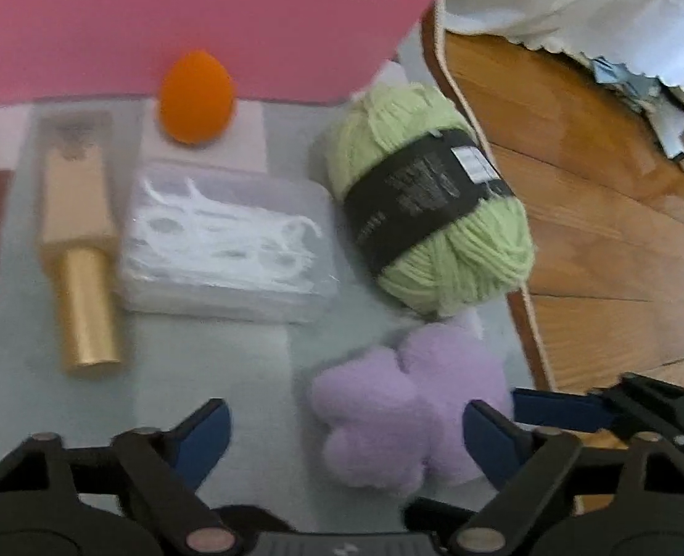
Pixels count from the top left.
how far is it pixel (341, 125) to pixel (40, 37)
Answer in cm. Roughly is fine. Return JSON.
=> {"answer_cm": 15}
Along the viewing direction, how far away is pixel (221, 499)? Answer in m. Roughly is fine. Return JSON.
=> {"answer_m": 0.16}
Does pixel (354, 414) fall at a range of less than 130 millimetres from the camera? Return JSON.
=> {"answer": false}
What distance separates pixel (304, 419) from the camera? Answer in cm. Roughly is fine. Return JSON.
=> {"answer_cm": 19}
